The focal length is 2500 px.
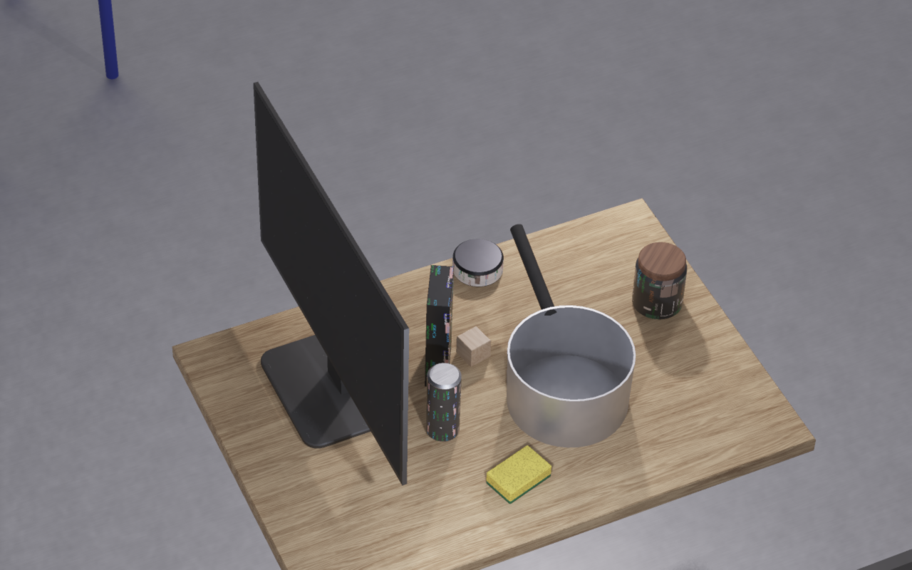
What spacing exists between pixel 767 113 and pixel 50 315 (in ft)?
5.310

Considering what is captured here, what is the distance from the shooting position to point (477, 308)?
4115mm

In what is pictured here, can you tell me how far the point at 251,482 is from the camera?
3.852 metres

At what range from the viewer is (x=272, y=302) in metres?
5.037

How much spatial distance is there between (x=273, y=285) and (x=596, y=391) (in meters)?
1.243

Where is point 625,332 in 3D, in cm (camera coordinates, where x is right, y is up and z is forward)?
(26.6, -7.5, 393.0)

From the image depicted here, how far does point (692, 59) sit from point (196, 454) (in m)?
1.546

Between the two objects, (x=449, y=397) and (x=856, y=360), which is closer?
(x=449, y=397)

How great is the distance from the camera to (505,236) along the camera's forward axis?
5.180 meters

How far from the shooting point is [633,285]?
4.097 meters

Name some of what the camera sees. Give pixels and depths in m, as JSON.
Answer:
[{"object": "block", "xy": [473, 346], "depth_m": 4.003}, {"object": "jar", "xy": [659, 281], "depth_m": 4.040}]

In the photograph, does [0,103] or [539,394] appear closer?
[539,394]

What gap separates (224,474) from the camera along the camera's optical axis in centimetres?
472.9

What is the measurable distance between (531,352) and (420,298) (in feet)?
0.761

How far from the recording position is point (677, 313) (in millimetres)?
4108

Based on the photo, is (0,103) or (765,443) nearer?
(765,443)

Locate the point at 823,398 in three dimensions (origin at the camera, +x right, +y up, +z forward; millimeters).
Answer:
(719, -223, 4895)

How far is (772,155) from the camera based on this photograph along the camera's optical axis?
5.366 m
